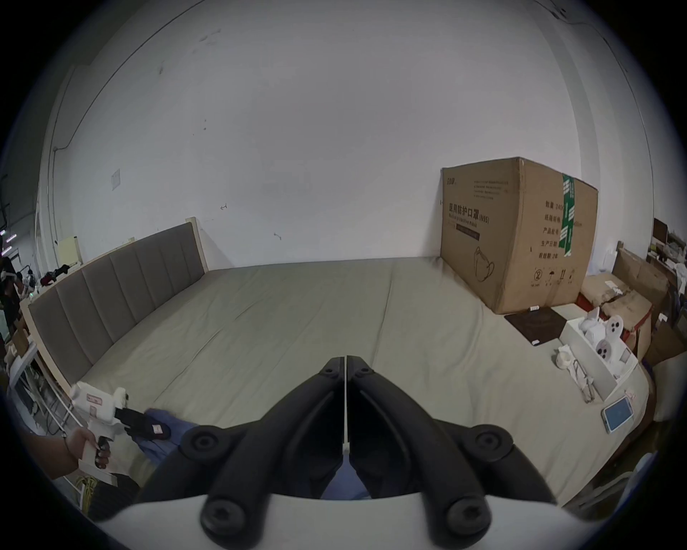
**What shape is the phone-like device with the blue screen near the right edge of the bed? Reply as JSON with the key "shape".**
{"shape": "rectangular"}

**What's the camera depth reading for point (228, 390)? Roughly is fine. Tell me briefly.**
The camera is 364 millimetres from point (228, 390).

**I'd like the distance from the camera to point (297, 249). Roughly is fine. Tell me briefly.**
I'd say 1139 millimetres.

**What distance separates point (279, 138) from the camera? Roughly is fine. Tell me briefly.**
Approximately 893 millimetres.

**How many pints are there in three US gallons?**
24 pints

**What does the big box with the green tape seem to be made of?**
It seems to be made of brown corrugated cardboard.

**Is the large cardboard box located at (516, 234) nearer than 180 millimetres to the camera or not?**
no

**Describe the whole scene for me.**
A bed with a grey padded headboard and a plain greenish-grey cover stands against a white wall, with a big box printed with Chinese text on its right side. A white tray of small items and a phone-like device lie near the right edge, and a hand holds a white and black device at the lower left. Black gripper fingers reach in from the bottom of the view.

